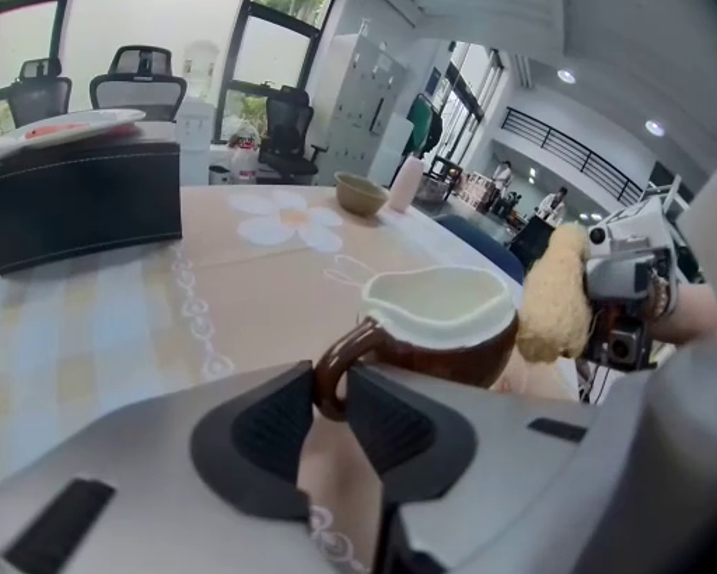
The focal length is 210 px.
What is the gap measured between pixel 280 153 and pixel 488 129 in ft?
16.32

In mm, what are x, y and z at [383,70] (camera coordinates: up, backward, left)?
(2269, -1575, -350)

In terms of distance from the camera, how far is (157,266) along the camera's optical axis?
13.3cm

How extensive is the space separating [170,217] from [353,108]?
94.68 inches

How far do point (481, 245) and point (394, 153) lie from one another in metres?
2.71

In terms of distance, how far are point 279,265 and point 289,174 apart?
6.356 feet

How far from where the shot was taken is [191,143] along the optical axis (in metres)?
1.13

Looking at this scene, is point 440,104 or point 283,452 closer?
point 283,452

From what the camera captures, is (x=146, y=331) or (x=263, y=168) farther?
(x=263, y=168)

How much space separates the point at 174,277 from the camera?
136mm

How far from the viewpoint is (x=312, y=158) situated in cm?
191.7

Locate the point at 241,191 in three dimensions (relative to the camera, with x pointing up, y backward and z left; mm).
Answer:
(150, -278, 183)

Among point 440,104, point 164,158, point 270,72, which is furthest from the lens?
point 440,104

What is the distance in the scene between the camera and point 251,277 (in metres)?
0.17

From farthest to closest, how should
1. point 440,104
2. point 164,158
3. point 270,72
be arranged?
point 440,104 > point 270,72 > point 164,158

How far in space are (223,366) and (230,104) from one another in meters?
2.63

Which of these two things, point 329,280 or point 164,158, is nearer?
point 164,158

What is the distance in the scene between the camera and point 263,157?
5.255 ft

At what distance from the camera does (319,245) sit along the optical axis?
25.3 cm

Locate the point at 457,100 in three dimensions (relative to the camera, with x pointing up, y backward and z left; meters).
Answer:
(3.588, -3.097, -2.109)

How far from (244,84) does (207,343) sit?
2.65 m

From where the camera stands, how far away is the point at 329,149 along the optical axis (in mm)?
1940

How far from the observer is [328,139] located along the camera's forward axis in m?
1.84
